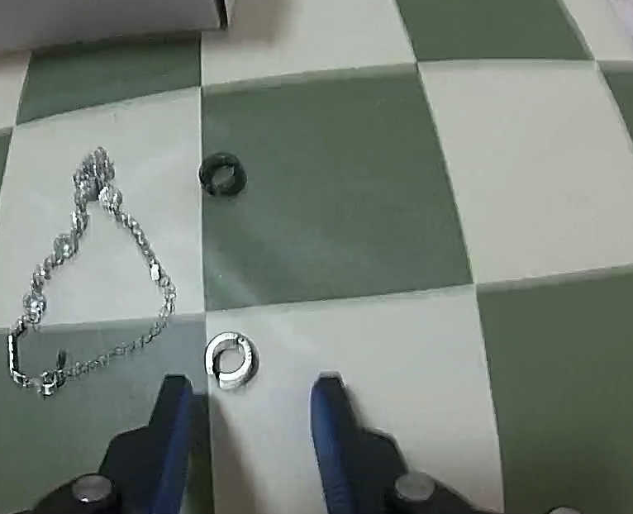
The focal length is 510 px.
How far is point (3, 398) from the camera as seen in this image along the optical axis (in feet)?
0.43

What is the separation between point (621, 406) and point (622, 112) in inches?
4.13

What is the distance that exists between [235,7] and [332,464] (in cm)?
16.7

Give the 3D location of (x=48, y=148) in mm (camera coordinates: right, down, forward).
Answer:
(-95, -40, 162)

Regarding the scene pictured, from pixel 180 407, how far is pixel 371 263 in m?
0.07

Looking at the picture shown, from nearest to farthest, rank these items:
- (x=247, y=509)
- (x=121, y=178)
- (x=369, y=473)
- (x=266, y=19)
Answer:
(x=369, y=473) < (x=247, y=509) < (x=121, y=178) < (x=266, y=19)

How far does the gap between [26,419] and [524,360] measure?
146 millimetres

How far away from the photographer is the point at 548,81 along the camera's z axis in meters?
0.17

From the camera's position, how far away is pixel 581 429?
12.5cm

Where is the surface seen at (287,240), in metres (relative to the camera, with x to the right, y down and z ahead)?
(-0.008, -0.005, 0.147)

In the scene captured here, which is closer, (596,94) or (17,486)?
(17,486)

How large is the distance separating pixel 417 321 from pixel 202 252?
0.07m

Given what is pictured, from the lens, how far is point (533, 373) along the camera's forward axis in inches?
5.16

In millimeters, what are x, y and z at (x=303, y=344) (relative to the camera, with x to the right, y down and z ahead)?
(-3, 23, 136)

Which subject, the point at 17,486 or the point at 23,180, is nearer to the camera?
the point at 17,486

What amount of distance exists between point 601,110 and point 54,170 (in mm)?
197

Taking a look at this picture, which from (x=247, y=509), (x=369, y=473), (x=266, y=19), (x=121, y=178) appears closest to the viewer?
(x=369, y=473)

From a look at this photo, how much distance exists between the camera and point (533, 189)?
150mm

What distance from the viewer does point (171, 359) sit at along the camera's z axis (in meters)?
0.14

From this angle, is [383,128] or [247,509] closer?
[247,509]

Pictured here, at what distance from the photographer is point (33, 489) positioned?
121mm

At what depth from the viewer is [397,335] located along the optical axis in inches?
5.36

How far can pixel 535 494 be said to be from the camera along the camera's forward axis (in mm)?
119
